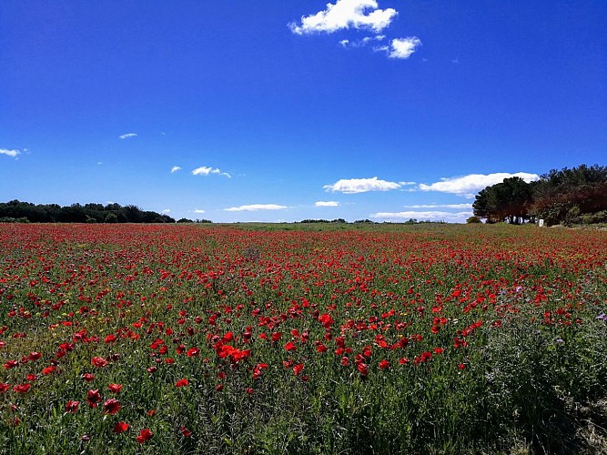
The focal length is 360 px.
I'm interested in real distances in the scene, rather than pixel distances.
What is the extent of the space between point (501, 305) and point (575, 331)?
0.93 meters

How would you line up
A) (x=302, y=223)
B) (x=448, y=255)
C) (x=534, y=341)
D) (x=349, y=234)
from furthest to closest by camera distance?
(x=302, y=223) → (x=349, y=234) → (x=448, y=255) → (x=534, y=341)

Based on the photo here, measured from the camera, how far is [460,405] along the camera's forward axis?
331cm

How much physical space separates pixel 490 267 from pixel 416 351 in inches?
281

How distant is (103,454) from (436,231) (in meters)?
27.9

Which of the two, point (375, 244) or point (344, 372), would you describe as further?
point (375, 244)

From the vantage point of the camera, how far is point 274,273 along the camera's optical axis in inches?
350

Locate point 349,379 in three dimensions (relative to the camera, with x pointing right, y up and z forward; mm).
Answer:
(447, -1468, 3473)

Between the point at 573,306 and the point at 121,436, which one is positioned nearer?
the point at 121,436

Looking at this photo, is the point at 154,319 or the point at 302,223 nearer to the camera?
the point at 154,319

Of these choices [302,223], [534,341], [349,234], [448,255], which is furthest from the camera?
[302,223]

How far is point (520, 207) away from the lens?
208 feet

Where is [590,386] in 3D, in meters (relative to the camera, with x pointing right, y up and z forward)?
(2.93, -1.62, 3.69)

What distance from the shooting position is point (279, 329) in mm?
4883

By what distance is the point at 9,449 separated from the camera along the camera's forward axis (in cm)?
261

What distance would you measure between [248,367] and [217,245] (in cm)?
1293

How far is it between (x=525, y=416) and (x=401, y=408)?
1.24 m

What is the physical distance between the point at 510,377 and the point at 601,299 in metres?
3.63

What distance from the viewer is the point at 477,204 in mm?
74438

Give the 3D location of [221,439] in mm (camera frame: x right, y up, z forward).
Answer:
(-647, -1679, 2850)

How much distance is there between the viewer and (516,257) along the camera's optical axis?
12164mm

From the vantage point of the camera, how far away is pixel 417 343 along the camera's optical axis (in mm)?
4551

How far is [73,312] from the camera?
6.07 meters
